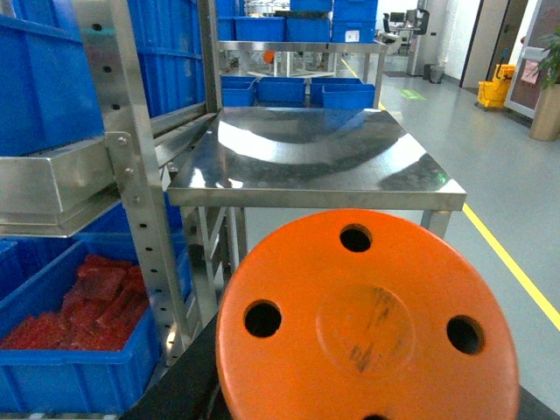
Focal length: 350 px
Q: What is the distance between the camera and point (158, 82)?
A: 0.840 m
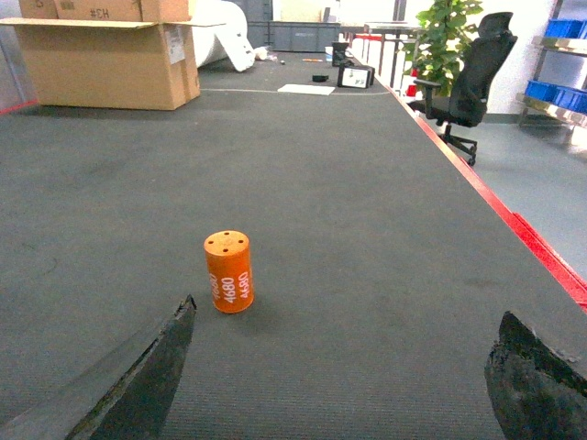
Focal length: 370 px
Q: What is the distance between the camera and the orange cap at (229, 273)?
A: 0.373 m
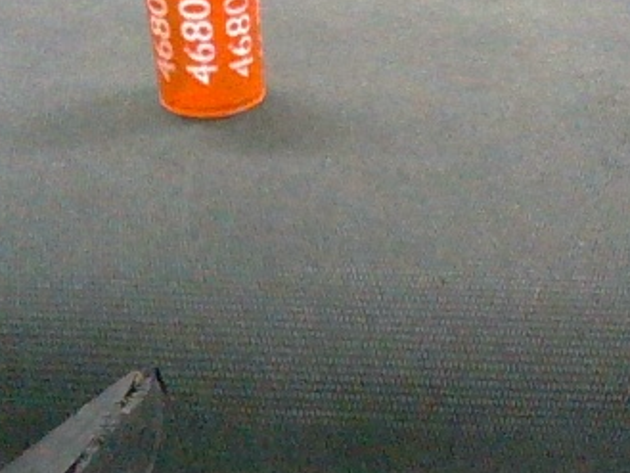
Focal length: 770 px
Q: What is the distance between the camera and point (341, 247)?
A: 0.249 m
